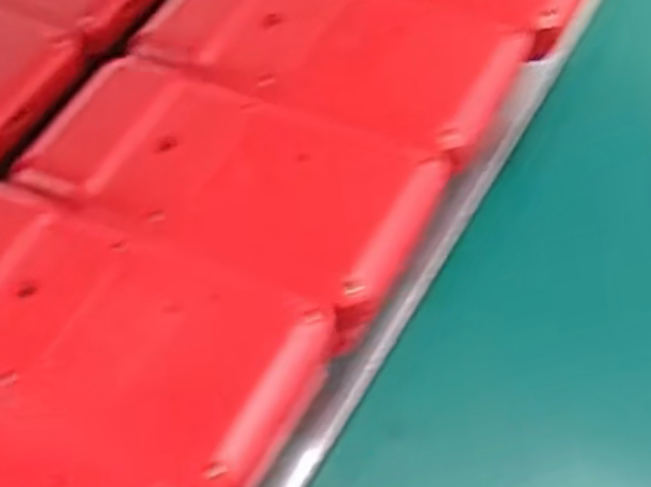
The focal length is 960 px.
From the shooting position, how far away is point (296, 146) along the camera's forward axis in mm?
293

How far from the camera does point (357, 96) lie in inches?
12.07

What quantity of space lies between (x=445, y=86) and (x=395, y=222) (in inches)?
2.25

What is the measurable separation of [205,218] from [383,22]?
9.8 cm

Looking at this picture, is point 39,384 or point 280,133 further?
point 280,133

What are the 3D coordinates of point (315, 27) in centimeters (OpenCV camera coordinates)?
(-0.3, -7.1, 32.7)

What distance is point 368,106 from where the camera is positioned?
0.303 metres

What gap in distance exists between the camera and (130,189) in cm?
28.5

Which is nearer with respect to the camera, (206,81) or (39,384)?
(39,384)

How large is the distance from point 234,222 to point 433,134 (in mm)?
66

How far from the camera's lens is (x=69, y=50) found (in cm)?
33.7

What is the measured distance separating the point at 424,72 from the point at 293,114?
0.146 feet

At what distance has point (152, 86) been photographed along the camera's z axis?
1.022ft

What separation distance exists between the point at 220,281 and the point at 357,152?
60 millimetres

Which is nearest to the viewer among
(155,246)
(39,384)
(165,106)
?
(39,384)

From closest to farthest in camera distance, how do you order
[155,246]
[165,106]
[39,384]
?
[39,384], [155,246], [165,106]

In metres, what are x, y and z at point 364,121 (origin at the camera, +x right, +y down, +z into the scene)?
(0.012, -0.037, 0.299)

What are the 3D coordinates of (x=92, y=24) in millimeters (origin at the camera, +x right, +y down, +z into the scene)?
(-81, -76, 345)

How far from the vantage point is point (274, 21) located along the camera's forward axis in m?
0.330

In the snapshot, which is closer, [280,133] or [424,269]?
[280,133]

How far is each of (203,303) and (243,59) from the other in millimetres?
96

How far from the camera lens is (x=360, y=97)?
305mm

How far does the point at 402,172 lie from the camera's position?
0.284 m
